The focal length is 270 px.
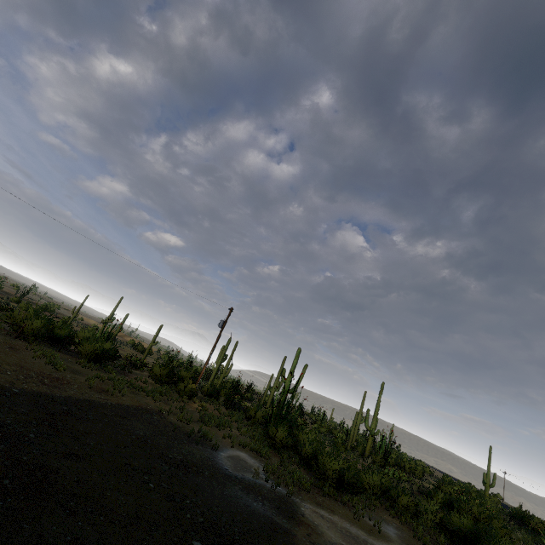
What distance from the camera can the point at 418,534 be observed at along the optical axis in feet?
40.3

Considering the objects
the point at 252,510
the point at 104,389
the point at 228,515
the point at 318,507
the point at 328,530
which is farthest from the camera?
the point at 104,389

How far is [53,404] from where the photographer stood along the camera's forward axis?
351 inches

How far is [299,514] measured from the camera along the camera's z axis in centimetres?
916

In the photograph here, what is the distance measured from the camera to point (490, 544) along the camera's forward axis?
457 inches

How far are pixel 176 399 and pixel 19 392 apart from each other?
11.1 m

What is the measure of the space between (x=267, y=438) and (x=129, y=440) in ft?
37.4

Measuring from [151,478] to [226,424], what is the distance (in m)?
12.0

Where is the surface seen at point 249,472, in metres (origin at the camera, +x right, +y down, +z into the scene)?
(-0.97, 8.24, 11.24)

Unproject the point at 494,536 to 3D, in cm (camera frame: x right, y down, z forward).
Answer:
(1048, 1245, 1288)

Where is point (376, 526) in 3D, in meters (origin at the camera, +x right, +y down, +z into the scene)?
(4.45, 10.84, 11.62)

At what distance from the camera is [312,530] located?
843cm

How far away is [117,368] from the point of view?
2142 centimetres

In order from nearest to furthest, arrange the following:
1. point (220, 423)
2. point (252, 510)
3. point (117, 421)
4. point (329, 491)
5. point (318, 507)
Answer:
point (252, 510), point (117, 421), point (318, 507), point (329, 491), point (220, 423)

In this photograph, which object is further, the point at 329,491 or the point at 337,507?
the point at 329,491

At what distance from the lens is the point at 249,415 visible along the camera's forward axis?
23094mm

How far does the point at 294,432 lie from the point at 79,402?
1759 cm

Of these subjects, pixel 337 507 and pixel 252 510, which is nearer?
pixel 252 510

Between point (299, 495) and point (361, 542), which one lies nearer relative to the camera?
point (361, 542)

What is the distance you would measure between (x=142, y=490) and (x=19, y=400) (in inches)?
195

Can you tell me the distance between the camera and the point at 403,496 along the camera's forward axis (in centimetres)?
1598

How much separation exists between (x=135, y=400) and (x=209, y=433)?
179 inches

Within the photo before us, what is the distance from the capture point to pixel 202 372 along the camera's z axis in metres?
22.2
